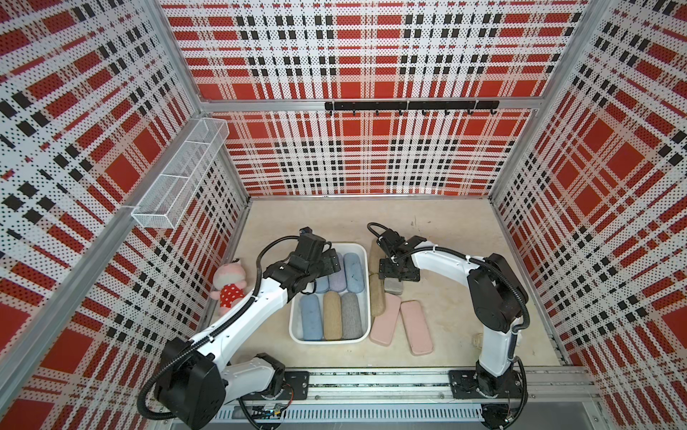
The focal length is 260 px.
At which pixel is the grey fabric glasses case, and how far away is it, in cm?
(351, 329), 81.8 cm
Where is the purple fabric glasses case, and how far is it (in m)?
(337, 282), 0.922 m
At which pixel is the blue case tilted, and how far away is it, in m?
(321, 284), 0.918 m
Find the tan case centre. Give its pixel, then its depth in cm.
(332, 316), 84.4 cm
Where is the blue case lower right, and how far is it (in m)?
(310, 314), 0.855 m
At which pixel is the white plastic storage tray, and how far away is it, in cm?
(364, 249), 96.6 cm
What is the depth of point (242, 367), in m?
0.56
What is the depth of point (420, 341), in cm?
80.4
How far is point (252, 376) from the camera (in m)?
0.56
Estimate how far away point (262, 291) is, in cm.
52.5
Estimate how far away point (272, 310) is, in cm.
52.9
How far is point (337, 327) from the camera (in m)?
0.82
